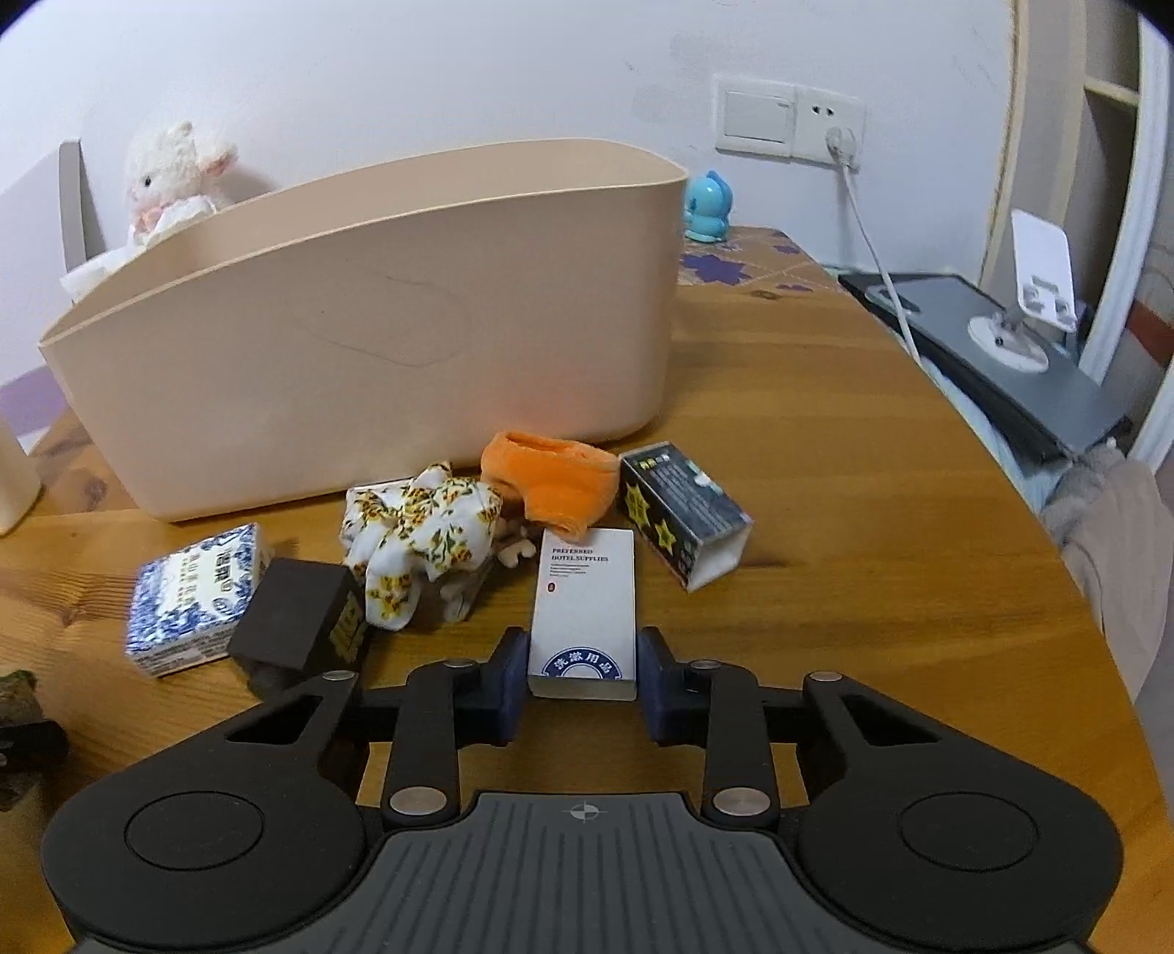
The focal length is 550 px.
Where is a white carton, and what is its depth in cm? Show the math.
Location: (585, 601)
Opposite edges: (533, 614), (635, 614)
Apparent size = 635 - 533 = 102 px
Physical size ~ 2.8 cm
Distance from the camera = focal length * physical size / apparent size = 550 * 2.8 / 102 = 15.1 cm
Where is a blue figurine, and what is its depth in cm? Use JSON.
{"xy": [706, 197], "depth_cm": 44.7}
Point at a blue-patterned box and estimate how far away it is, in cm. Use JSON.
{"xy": [189, 601], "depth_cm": 16.4}
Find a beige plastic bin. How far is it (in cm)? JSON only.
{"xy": [344, 329], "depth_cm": 16.7}
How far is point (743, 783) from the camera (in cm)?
6.1
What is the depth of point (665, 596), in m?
0.190
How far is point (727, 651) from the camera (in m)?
0.172
